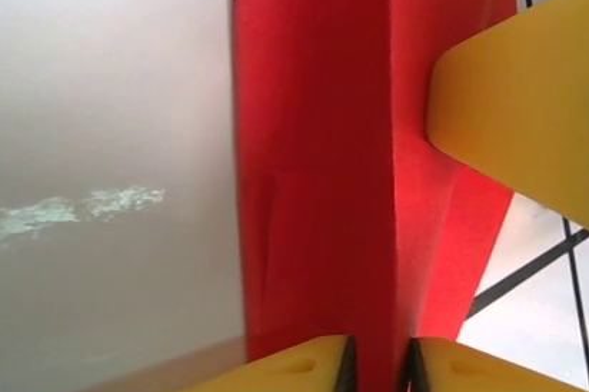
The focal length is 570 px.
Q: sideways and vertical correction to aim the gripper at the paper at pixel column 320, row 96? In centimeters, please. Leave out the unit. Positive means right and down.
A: -1.1, -3.8
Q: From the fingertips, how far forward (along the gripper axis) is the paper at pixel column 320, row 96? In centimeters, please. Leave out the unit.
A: 2.3
